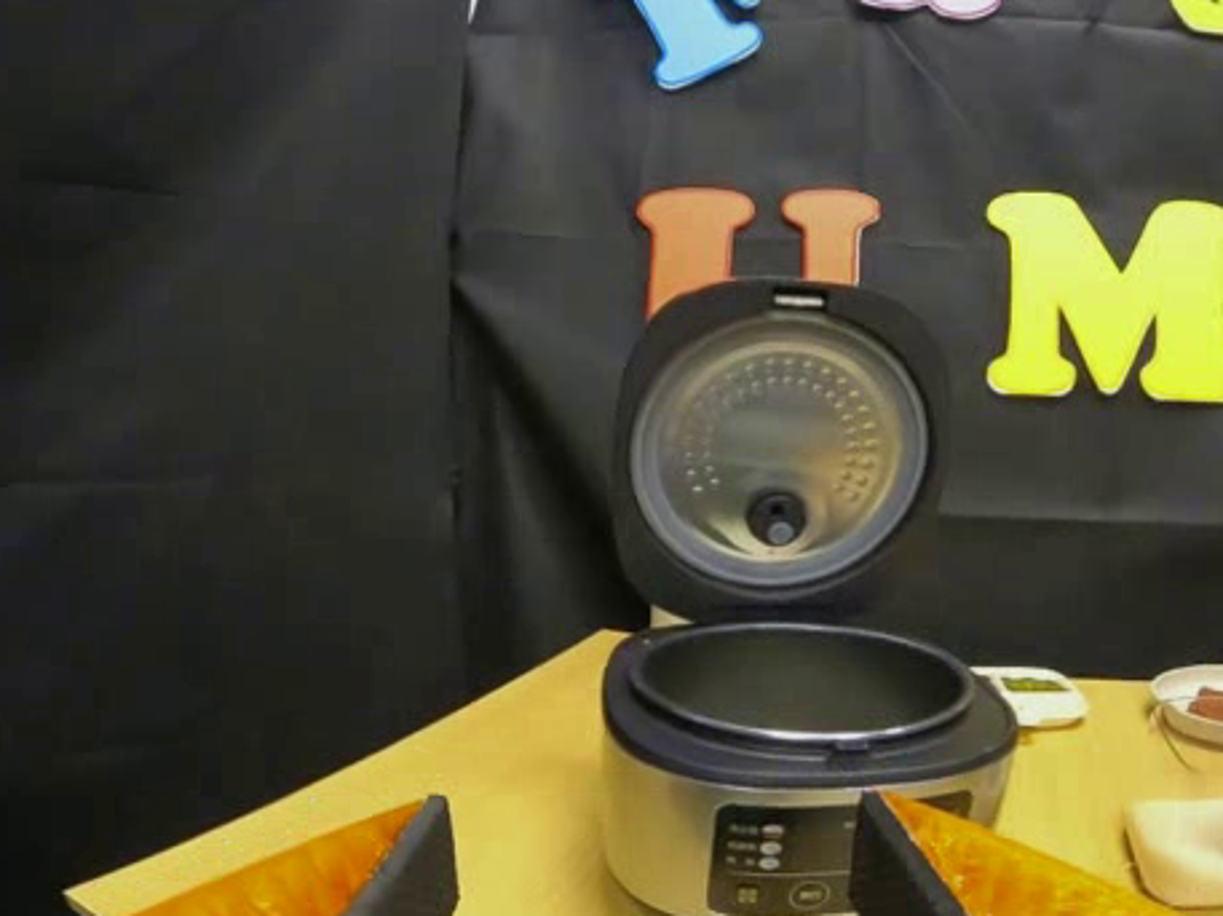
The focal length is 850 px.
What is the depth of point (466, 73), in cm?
117.0
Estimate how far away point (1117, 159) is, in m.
0.94
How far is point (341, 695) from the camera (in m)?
0.99
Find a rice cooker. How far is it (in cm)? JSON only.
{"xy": [793, 716], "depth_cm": 40.2}
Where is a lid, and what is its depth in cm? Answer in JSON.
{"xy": [782, 373], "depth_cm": 50.7}
